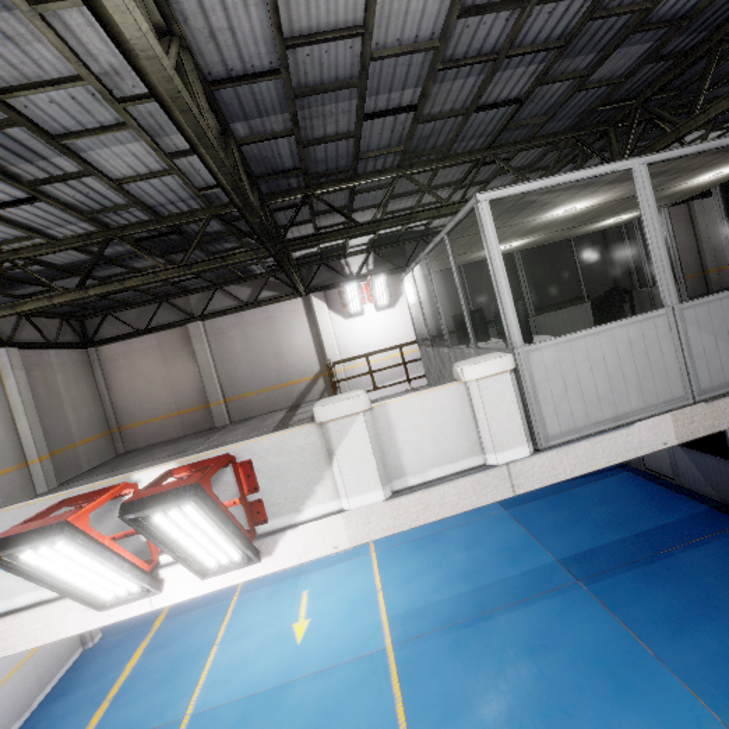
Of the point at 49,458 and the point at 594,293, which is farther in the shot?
the point at 594,293

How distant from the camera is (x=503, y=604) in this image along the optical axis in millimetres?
9124

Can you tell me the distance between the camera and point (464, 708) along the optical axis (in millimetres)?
7051

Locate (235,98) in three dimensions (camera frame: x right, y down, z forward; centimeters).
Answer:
(-156, -326, 546)

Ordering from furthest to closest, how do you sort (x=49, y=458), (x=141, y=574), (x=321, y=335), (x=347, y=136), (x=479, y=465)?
1. (x=321, y=335)
2. (x=49, y=458)
3. (x=347, y=136)
4. (x=479, y=465)
5. (x=141, y=574)

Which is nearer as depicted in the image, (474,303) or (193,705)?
(193,705)

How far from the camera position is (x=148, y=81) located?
3.08 meters

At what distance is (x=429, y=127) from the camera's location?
7.50 m

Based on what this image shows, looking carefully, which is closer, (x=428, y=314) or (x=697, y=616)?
(x=697, y=616)

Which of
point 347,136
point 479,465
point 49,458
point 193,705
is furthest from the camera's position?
point 49,458

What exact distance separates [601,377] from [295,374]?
12691 mm

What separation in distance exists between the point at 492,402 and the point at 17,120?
5925 mm

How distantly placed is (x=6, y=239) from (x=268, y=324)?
8802mm

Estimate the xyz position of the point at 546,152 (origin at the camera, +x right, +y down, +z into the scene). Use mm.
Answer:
(4326, -5012, 10115)

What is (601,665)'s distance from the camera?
7016 millimetres

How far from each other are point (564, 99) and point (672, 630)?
30.2ft

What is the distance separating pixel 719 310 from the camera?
511 cm

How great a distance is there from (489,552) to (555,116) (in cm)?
994

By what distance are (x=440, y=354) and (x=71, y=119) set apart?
6492mm

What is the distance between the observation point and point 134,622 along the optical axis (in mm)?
13013

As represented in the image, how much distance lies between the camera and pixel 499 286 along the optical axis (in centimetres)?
495

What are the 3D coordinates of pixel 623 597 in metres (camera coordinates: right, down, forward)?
(4.92, 4.38, 8.29)

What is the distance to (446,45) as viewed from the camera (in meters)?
5.18
